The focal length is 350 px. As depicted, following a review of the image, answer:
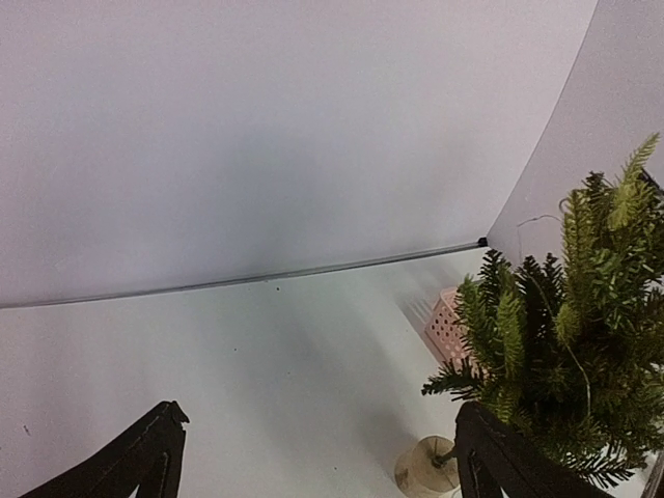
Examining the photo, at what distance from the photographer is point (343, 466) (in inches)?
14.27

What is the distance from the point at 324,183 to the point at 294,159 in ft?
0.23

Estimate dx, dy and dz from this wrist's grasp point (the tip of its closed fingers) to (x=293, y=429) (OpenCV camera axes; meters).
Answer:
(-0.036, 0.173, 0.295)

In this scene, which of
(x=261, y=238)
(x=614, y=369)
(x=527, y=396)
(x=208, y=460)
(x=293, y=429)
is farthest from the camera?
(x=261, y=238)

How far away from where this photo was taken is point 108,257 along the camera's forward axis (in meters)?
0.44

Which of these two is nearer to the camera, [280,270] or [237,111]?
[237,111]

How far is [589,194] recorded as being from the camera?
15.1cm

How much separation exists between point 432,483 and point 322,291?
14.08 inches

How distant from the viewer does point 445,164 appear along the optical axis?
64.3cm

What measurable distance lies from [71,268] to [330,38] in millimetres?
467

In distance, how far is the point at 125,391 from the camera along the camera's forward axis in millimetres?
357

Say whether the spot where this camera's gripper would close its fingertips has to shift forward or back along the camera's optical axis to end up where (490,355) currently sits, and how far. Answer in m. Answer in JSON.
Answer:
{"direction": "forward", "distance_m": 0.084}

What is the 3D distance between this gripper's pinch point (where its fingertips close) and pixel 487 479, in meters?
0.05

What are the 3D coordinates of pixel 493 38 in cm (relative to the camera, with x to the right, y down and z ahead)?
(29.2, -34.9, 48.7)

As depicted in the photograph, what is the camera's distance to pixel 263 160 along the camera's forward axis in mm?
463

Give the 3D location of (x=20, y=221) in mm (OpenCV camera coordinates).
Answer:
(-383, -27, 333)

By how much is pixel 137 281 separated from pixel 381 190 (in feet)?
1.41

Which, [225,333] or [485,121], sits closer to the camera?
[225,333]

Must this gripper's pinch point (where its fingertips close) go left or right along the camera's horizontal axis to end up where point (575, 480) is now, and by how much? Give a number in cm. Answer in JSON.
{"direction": "right", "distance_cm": 5.2}

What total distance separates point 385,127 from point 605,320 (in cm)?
43.7

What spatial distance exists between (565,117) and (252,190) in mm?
745

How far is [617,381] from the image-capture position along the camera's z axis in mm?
130

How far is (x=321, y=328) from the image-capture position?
1.740ft

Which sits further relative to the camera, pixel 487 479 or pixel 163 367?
pixel 163 367

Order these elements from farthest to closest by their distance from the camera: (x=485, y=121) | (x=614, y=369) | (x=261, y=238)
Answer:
(x=485, y=121)
(x=261, y=238)
(x=614, y=369)

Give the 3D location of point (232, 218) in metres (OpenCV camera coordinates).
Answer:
(-0.130, -0.036, 0.501)

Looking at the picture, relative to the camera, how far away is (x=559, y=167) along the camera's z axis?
2.349 feet
